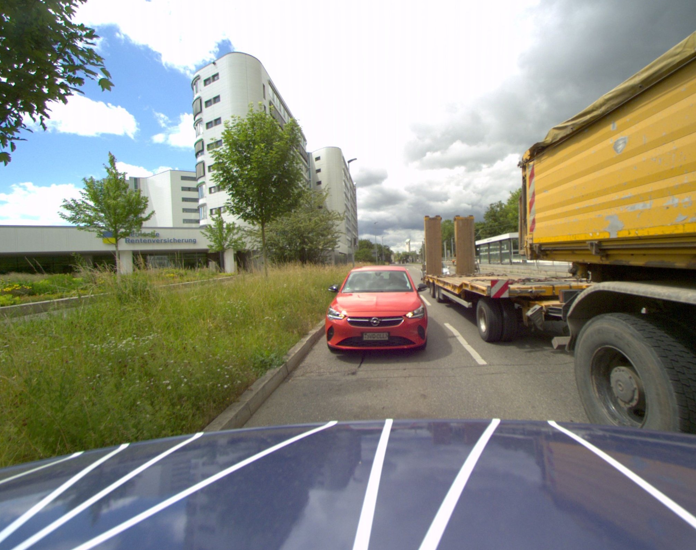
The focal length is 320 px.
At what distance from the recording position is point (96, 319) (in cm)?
689

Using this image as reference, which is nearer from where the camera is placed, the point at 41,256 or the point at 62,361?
the point at 62,361

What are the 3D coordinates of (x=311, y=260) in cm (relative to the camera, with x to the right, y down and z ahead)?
(-226, -103, 2174)

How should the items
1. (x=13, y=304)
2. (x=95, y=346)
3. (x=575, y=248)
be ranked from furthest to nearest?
(x=13, y=304)
(x=95, y=346)
(x=575, y=248)

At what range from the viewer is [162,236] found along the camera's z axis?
3736cm

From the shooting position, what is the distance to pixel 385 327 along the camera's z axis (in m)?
4.84

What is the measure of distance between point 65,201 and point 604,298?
20917 millimetres

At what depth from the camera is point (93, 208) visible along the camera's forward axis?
17327 millimetres

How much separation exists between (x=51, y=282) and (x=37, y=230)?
21139mm

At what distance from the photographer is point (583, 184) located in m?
2.23

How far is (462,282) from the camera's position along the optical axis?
980 cm

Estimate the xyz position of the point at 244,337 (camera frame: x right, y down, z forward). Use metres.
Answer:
(-1.72, 1.07, 5.81)

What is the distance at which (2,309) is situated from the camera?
39.4 ft

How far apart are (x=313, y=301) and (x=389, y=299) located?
3362mm

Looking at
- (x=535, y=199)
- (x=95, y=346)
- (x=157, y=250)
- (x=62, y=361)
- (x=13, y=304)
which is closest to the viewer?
(x=535, y=199)

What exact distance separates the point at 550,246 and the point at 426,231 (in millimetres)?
11389

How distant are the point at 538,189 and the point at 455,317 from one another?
20.6 feet

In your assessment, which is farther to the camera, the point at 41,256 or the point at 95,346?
the point at 41,256

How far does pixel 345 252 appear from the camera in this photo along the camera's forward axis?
7475 centimetres

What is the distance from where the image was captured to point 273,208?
11132mm

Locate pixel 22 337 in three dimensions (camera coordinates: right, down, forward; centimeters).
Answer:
(-509, 98, 585)

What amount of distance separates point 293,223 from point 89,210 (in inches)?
376
